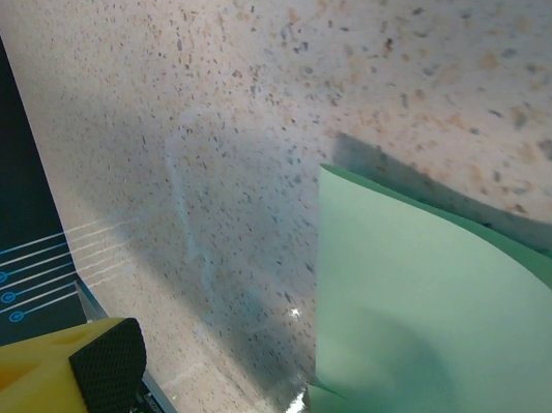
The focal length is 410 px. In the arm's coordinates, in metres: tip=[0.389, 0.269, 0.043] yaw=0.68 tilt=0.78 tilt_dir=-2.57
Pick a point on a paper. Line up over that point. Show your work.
Paper: pixel (441, 335)
Spot straight below the gripper: (412, 282)
Offset right in the picture: about 0.011 m
Offset up in the picture: about -0.012 m
Picture right, in the arm's axes = (cos(yaw), sin(yaw)) = (cos(0.68), sin(0.68)) = (0.778, 0.629)
Picture up, in the arm's axes = (-sin(yaw), cos(yaw)) = (-0.629, 0.778)
Move = offset right * picture right + offset up * picture up = 0.011 * (0.778, 0.629) + (-0.012) * (-0.629, 0.778) = (0.016, -0.002) m
New position = tip + move = (0.389, 0.269) + (0.016, -0.002) = (0.405, 0.267) m
Distance to move = sqrt(0.016^2 + (-0.002)^2) = 0.016 m
Lined up before moving (within 0.02 m)? 0.016 < 0.02, so yes
